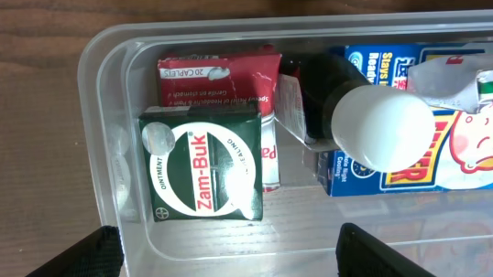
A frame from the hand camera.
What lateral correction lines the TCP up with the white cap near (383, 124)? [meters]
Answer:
That's 0.056 meters to the right.
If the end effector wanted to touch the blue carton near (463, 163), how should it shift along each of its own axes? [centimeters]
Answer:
The gripper should go 16.9 centimeters to the right, 3.6 centimeters down and 10.6 centimeters forward.
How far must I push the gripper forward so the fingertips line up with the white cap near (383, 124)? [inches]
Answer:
The white cap near (383, 124) is 0.9 inches ahead.
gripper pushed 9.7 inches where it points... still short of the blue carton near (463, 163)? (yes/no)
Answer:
No
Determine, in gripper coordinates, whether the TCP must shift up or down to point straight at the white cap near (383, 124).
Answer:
In the gripper's own frame, the vertical direction toward the white cap near (383, 124) is up.
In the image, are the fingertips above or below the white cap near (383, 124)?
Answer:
In the image, the fingertips are below the white cap near (383, 124).
